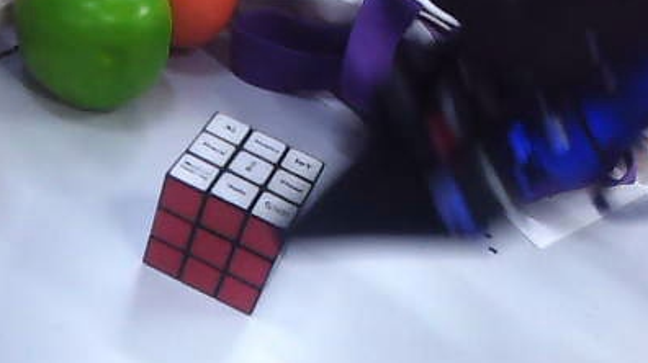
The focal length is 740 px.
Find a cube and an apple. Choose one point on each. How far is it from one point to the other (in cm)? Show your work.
Cube: at (236, 187), depth ≈ 30.1 cm
Apple: at (92, 7), depth ≈ 35.3 cm
Offset across the image ≈ 11.5 cm
Depth offset = 35.3 - 30.1 = 5.2 cm
Straight-line distance = √(offset across the image² + depth offset²) = √(11.5² + 5.2²) = 12.6 cm
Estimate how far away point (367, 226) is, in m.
0.256
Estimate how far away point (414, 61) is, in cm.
22.6
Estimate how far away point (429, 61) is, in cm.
22.6
